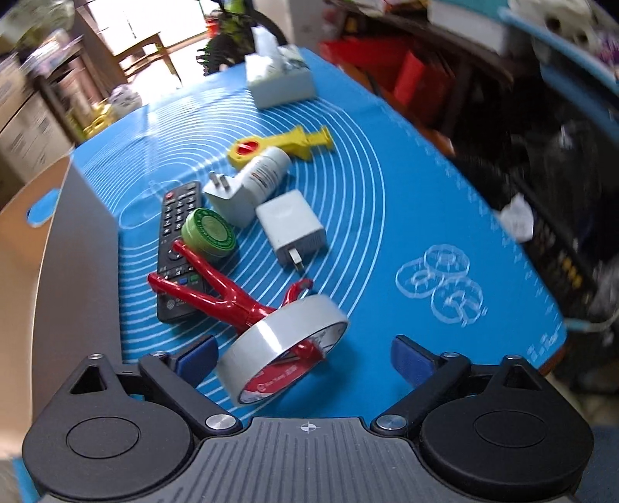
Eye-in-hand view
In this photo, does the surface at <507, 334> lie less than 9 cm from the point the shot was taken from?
No.
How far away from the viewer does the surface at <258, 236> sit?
It's about 26.5 cm away.
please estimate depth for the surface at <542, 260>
About 48.5 cm from the camera.
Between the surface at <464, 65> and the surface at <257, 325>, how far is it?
About 74.9 cm.
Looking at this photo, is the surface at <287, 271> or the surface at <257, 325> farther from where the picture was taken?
The more distant is the surface at <287, 271>.
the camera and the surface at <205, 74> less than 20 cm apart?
No.
